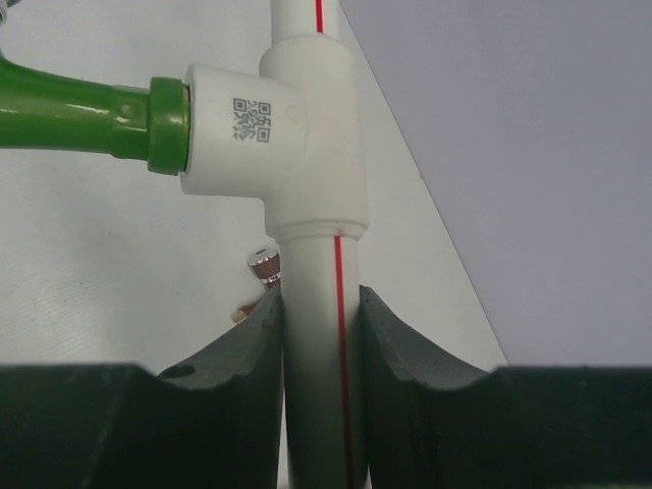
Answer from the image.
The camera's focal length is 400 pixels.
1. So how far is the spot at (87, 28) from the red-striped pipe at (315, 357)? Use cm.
~52.3 cm
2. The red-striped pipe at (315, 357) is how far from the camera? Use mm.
~114 mm
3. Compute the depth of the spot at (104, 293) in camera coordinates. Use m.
~0.423 m
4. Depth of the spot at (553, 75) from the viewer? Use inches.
~18.6 in
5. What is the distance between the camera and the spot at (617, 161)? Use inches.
~18.0 in
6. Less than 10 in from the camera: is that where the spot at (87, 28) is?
no
